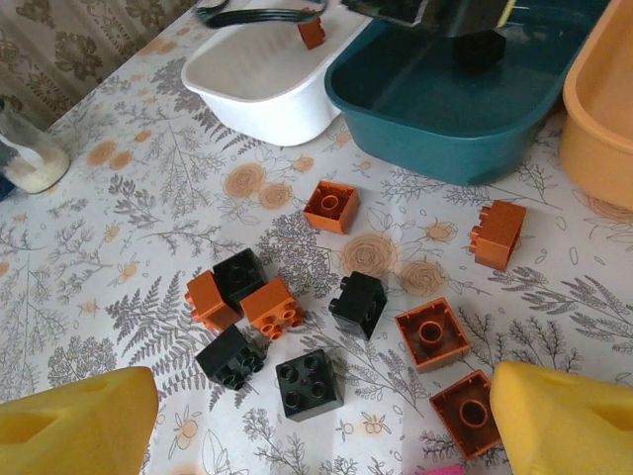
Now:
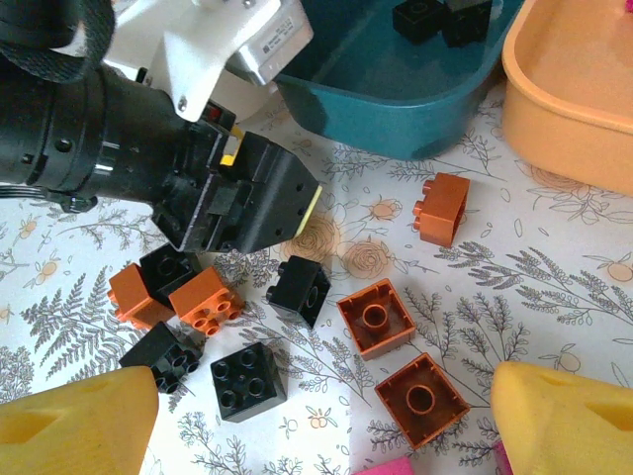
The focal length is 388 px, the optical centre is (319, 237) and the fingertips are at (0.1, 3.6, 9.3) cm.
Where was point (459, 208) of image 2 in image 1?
[515, 234]
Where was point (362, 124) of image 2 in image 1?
[420, 151]
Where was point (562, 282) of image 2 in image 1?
[618, 311]
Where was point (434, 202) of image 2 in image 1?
[490, 227]
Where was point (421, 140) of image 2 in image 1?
[478, 168]
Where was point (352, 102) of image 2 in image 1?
[411, 131]
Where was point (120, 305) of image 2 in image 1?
[196, 307]
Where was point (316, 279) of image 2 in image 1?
[375, 294]
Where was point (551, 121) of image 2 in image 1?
[609, 155]
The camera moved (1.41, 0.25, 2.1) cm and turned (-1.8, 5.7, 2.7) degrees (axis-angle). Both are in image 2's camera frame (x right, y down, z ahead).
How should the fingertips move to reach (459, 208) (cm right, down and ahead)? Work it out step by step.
In image 1: (515, 234)
Lens distortion: small
Corrected for the turn = (515, 234) rotated by (1.8, -5.7, -2.7) degrees = (468, 214)
Shift in x = 468 − 459 = 9 px, too small to triangulate
Depth ≈ 21.5 cm
Right of the camera = (x − centre x) × depth / focal length = (459 − 319) × 21.5 / 388 = 7.8 cm
Down from the camera = (y − centre y) × depth / focal length = (208 − 237) × 21.5 / 388 = -1.6 cm
From the fingertips = (right, down, depth) − fingertips = (7.8, -1.6, 21.5) − (0.1, 3.6, 9.3) = (7.7, -5.2, 12.2) cm
Would closing now pinch that exact spot? no
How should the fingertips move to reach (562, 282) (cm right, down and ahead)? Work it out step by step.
In image 1: (618, 311)
Lens distortion: small
Corrected for the turn = (618, 311) rotated by (1.8, -5.7, -2.7) degrees = (562, 282)
Shift in x = 562 − 562 = 0 px, too small to triangulate
Depth ≈ 21.3 cm
Right of the camera ≈ 13.5 cm
Down from the camera ≈ 2.5 cm
From the fingertips = (right, down, depth) − fingertips = (13.5, 2.5, 21.3) − (0.1, 3.6, 9.3) = (13.4, -1.1, 12.0) cm
Would closing now pinch that exact spot? no
